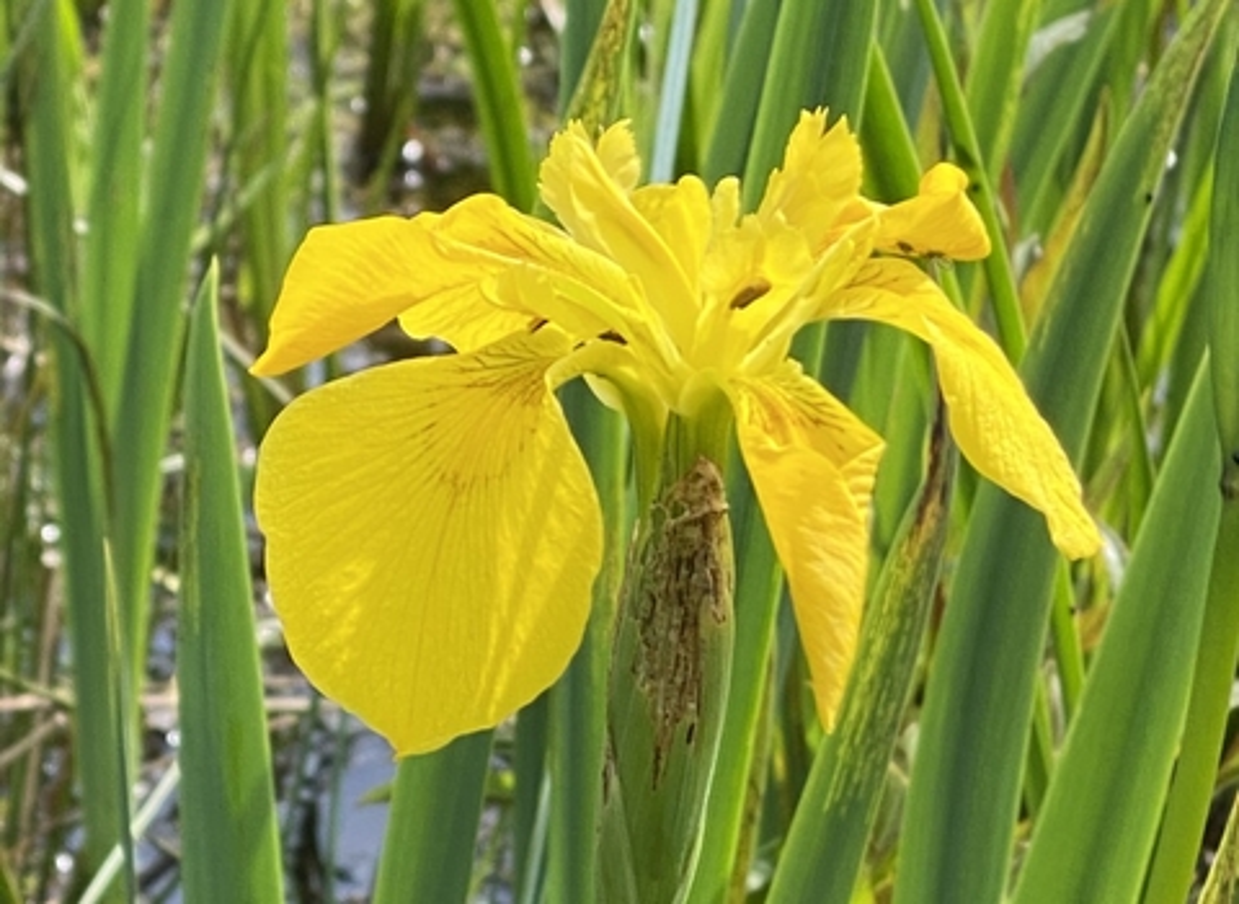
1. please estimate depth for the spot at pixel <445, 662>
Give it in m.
0.28 meters
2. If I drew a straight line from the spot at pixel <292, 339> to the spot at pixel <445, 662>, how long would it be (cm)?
4 centimeters
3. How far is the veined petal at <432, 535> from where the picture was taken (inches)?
11 inches
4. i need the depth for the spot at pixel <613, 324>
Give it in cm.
30 centimeters
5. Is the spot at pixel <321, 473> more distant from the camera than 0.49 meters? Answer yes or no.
No
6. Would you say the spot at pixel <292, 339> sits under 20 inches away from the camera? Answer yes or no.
Yes
